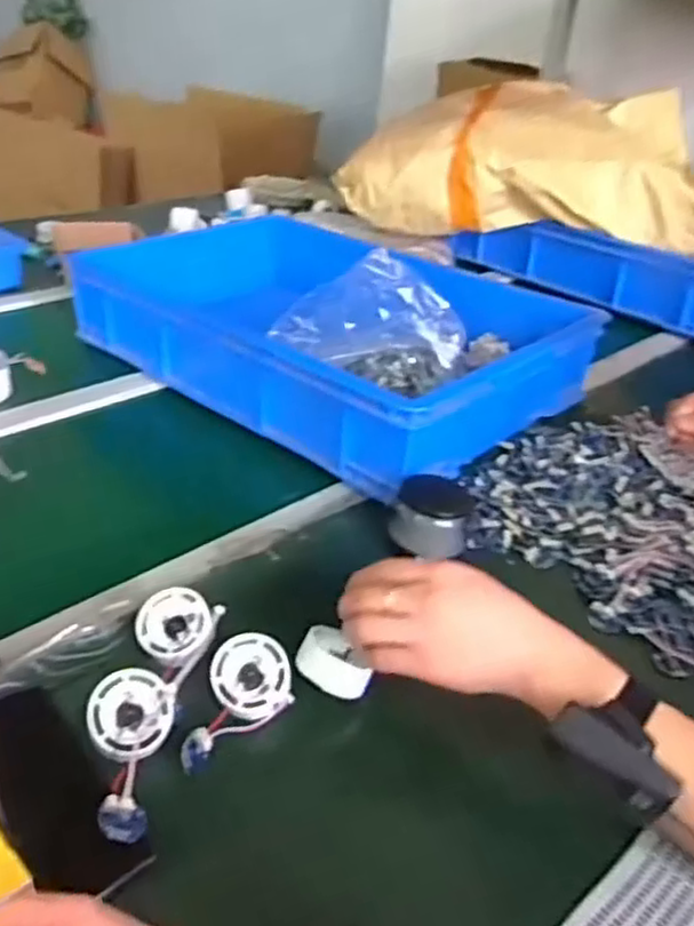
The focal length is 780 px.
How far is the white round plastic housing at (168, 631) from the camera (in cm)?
59.6
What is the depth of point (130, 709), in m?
0.509
